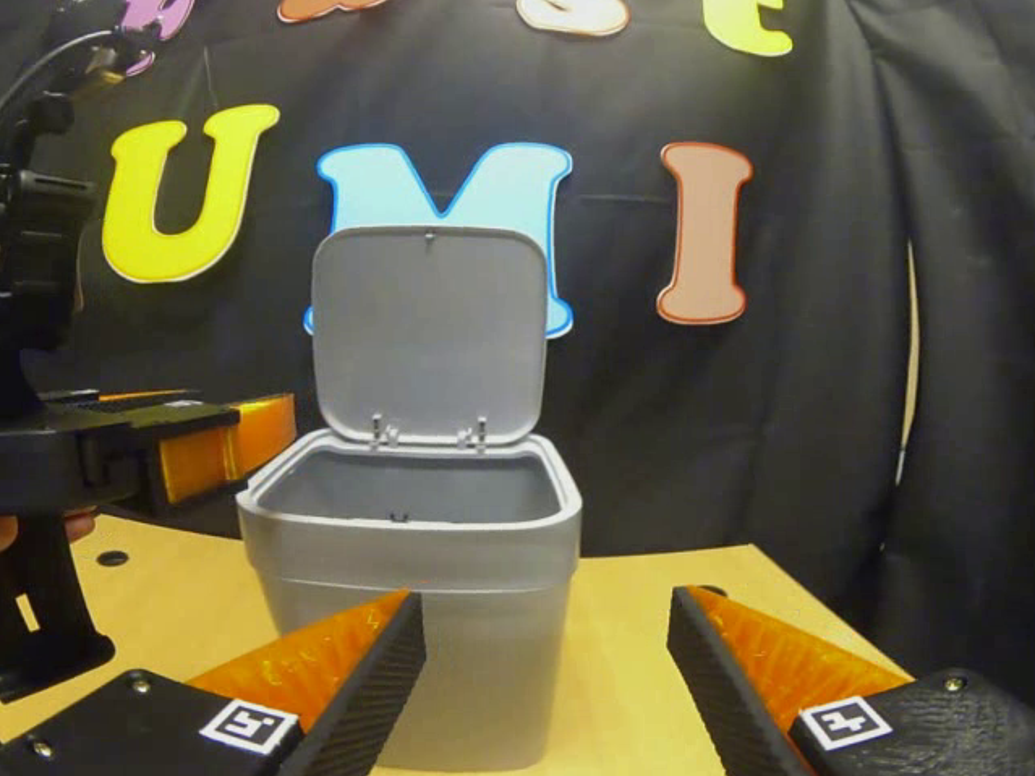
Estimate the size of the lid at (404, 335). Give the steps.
Real size ≈ 19.5 cm
Edge pixels: (313, 335), (545, 335)
Apparent size = 545 − 313 = 232 px
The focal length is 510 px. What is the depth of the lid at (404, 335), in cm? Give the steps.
Distance from the camera = focal length × real size / apparent size = 510 × 19.5 / 232 = 42.9 cm
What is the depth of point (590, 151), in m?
0.637
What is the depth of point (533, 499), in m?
0.455
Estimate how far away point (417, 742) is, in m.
0.254
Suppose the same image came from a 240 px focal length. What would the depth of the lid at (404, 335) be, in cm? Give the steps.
Distance from the camera = focal length × real size / apparent size = 240 × 19.5 / 232 = 20.2 cm
